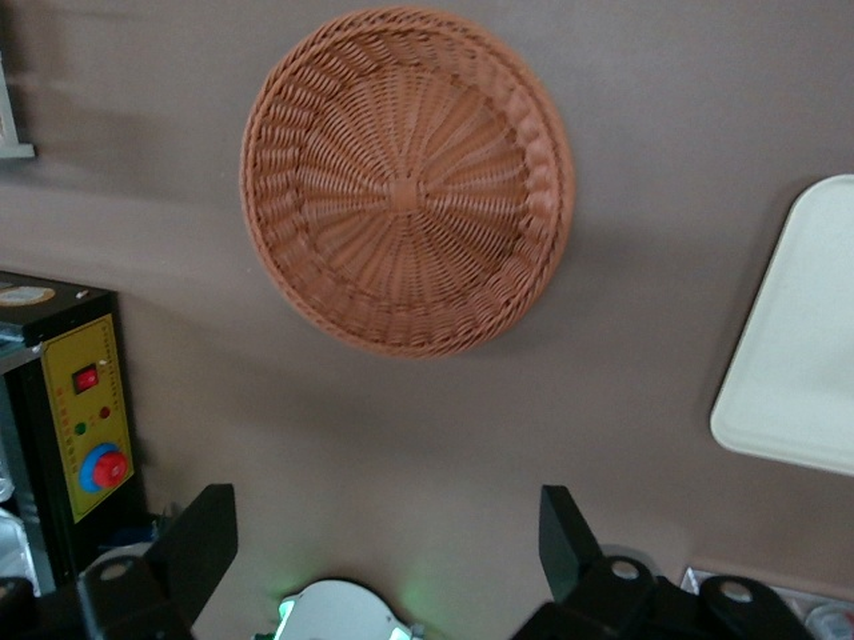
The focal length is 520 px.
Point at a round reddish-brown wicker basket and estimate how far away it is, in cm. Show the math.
Position in the image: (407, 179)
Endpoints: (242, 182), (573, 182)
Size in pixels = 573 - 242 = 331 px
Actual size ≈ 28.8 cm
Distance from the camera = focal length · actual size / size in pixels = 520 · 28.8 / 331 = 45.2 cm
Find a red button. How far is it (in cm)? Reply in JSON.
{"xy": [111, 467], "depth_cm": 61.9}
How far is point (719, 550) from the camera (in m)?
0.565
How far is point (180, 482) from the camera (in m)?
0.695
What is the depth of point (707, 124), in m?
0.423
